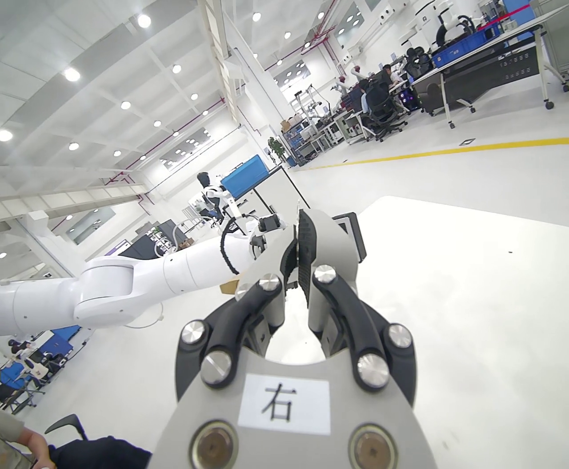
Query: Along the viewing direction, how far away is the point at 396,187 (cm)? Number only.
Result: 233.2
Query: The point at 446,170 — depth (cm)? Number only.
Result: 193.7
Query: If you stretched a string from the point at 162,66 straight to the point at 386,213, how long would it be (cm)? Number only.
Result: 531.5
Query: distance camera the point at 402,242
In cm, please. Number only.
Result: 46.3
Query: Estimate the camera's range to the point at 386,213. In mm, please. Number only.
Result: 592
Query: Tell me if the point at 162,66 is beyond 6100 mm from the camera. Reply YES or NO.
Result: NO
